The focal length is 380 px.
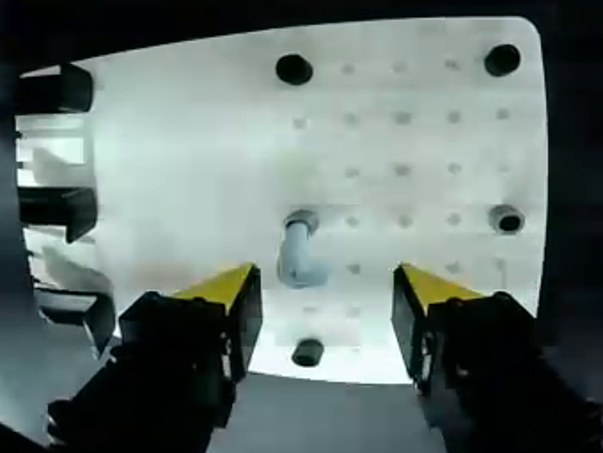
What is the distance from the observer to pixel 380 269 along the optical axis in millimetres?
150

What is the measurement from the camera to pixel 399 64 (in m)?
0.129

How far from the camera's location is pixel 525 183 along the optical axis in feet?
0.418

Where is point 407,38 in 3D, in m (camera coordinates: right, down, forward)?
(0.040, -0.070, 0.125)

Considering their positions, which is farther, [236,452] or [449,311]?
[236,452]

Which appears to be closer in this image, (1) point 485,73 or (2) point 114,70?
(1) point 485,73

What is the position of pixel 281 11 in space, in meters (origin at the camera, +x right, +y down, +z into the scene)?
(-0.010, -0.091, 0.142)

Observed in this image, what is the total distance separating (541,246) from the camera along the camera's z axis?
0.131 m

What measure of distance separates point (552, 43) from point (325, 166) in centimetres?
11.0

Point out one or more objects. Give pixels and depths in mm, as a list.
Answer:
- earbud [302,247]: 138 mm

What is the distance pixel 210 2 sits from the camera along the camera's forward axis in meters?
0.149

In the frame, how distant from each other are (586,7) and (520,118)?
66 millimetres

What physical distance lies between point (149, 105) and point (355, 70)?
3.81 inches

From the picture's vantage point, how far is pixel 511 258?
0.445 ft

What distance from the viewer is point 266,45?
0.140 metres

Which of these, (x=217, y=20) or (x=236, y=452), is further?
(x=236, y=452)

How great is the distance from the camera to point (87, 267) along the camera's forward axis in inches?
7.67

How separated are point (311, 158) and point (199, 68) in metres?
0.064
